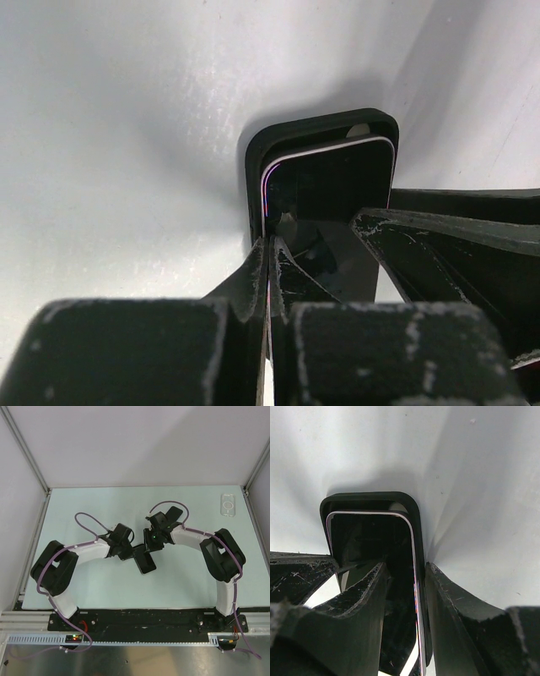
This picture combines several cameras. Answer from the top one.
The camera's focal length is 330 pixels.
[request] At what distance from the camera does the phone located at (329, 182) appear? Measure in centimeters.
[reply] 15.5 centimeters
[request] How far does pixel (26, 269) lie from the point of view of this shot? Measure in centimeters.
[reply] 12.1 centimeters
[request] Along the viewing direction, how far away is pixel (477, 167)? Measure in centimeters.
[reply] 22.5 centimeters
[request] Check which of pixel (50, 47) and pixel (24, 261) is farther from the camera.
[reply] Pixel (24, 261)
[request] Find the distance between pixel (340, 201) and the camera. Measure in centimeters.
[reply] 16.4 centimeters
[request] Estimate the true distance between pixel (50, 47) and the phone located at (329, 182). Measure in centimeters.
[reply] 11.5 centimeters
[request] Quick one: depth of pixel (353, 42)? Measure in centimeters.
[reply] 13.7 centimeters
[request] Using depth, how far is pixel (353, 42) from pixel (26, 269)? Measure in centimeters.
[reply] 15.6 centimeters
